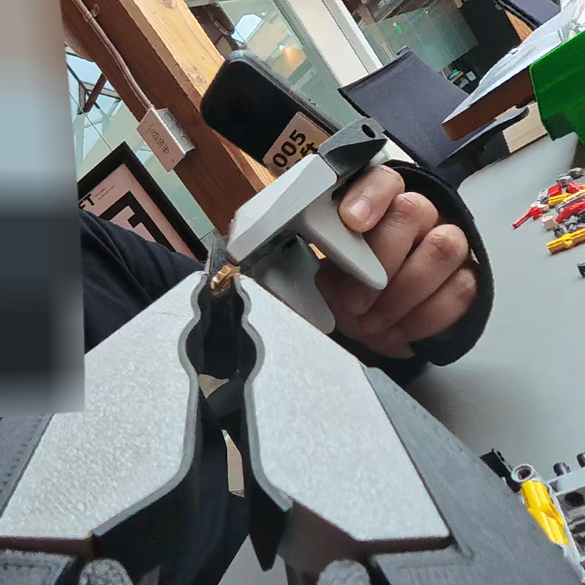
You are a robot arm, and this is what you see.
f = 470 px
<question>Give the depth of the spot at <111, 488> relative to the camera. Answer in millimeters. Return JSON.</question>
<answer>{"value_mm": 65}</answer>
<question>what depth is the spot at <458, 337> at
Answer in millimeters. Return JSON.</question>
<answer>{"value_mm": 246}</answer>
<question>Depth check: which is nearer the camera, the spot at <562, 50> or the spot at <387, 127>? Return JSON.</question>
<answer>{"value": "spot at <562, 50>"}</answer>
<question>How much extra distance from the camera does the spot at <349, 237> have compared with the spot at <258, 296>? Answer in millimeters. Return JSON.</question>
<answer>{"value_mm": 80}</answer>
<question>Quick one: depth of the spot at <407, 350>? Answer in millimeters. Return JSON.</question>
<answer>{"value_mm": 261}</answer>
